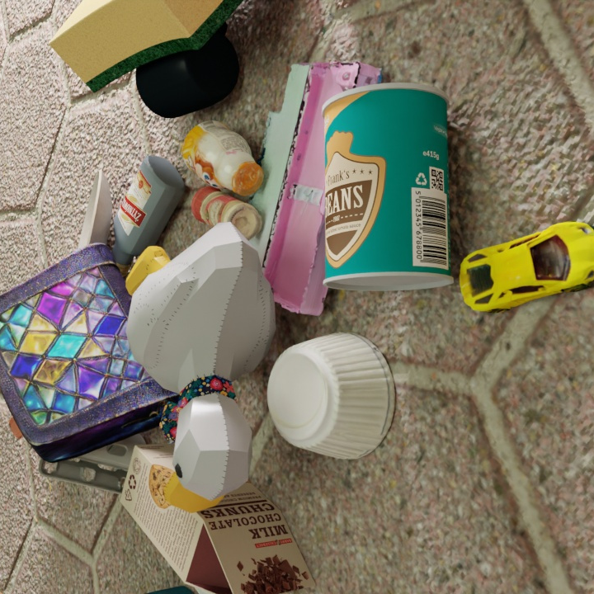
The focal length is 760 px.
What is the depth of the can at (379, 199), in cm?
60.1
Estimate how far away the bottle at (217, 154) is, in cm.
80.3
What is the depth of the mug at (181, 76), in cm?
86.0
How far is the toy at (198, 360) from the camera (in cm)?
70.3
